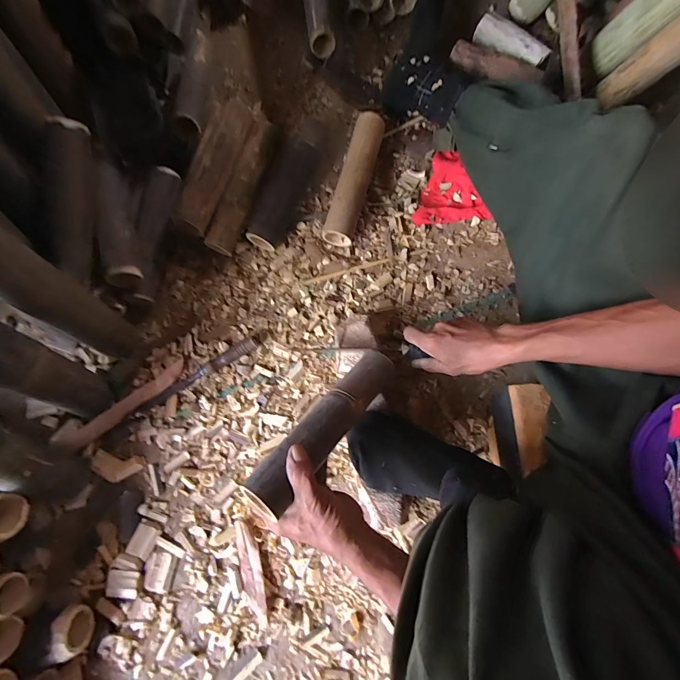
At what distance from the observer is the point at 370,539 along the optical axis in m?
0.371

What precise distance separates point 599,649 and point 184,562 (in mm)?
610

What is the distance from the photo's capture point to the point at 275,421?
0.589 metres

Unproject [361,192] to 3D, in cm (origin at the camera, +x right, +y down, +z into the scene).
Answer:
(3.9, -26.9, 61.7)

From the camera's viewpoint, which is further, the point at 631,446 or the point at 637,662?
the point at 631,446

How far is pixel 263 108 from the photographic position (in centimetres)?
71.4

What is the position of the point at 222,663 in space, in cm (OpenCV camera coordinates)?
(-17.8, 49.2, 51.5)

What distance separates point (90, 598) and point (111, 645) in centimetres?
7.7

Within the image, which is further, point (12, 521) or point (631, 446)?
point (12, 521)

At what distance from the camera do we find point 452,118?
58.7 cm

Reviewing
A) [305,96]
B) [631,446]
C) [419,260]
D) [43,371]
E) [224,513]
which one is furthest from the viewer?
[305,96]

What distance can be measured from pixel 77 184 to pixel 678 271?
857 mm

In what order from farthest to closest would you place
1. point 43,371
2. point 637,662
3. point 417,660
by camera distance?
point 43,371 > point 417,660 > point 637,662

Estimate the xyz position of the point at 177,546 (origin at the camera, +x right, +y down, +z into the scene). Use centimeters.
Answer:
(-26.5, 33.8, 55.5)

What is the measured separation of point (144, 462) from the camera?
584 millimetres

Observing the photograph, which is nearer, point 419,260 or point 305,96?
point 419,260

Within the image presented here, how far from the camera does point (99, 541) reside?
55.2 cm

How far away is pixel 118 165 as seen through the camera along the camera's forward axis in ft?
1.977

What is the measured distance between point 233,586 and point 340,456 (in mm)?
258

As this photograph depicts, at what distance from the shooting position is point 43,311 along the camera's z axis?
18.80 inches

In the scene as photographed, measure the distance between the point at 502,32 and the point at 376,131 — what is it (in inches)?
12.52

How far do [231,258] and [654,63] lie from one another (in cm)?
77.0

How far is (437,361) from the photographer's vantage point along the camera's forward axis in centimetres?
49.6
